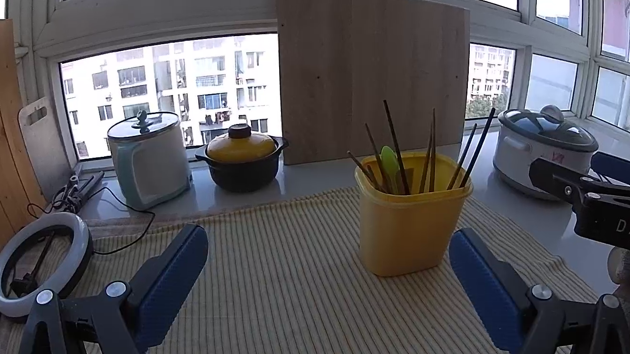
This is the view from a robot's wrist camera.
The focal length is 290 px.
1. Of the wooden board at (352, 52) and the yellow lid, which is physically wider?
The wooden board
2. one word, left or right: which side of the yellow container at (405, 232) is the yellow lid on in the picture?
Left
3. For the yellow lid, the stationary target, which direction must the wooden board at (352, 52) be moved horizontally in the image?
Left
4. The striped cloth at (283, 320) needs to end up where the yellow container at (405, 232) is; how far left/right, up/down and forward/back should it go by the camera's axes?
14.6 centimeters right; 10.6 centimeters up; 2.6 centimeters forward
